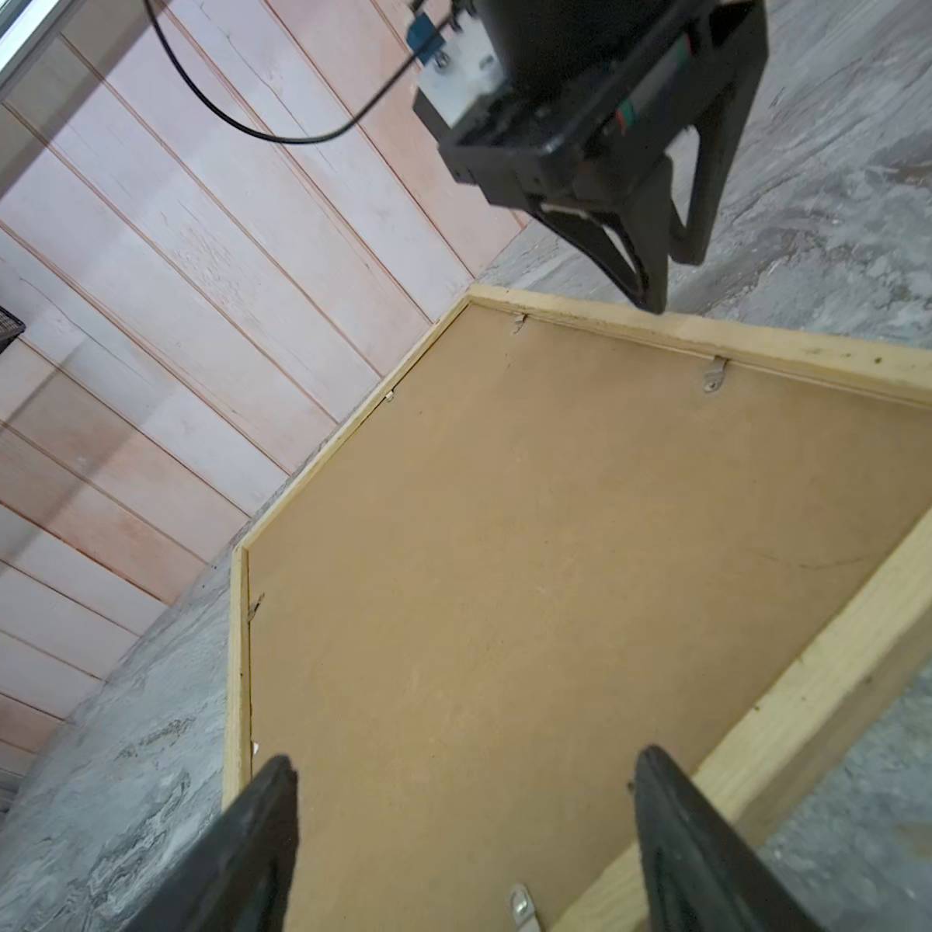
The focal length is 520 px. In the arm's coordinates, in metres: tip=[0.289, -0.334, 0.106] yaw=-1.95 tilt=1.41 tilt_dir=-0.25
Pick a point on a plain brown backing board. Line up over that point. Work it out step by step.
Plain brown backing board: pixel (540, 565)
Where the gripper would land: (660, 904)
Offset right in the picture: about -0.018 m
Offset up in the picture: about 0.121 m
Picture right, in the arm's axes = (cos(yaw), sin(yaw)) = (cos(-1.95), sin(-1.95)) = (-0.370, -0.929)
Picture up, in the arm's axes = (-sin(yaw), cos(yaw)) = (0.929, -0.370)
Move = offset right * picture right + offset up * picture up = -0.018 * (-0.370, -0.929) + 0.121 * (0.929, -0.370) = (0.119, -0.028) m
New position = tip + move = (0.289, -0.334) + (0.119, -0.028) = (0.408, -0.362) m
Length of the move = sqrt(0.119^2 + (-0.028)^2) = 0.122 m
Lined up before moving (within 0.02 m)? 0.122 >= 0.02, so no
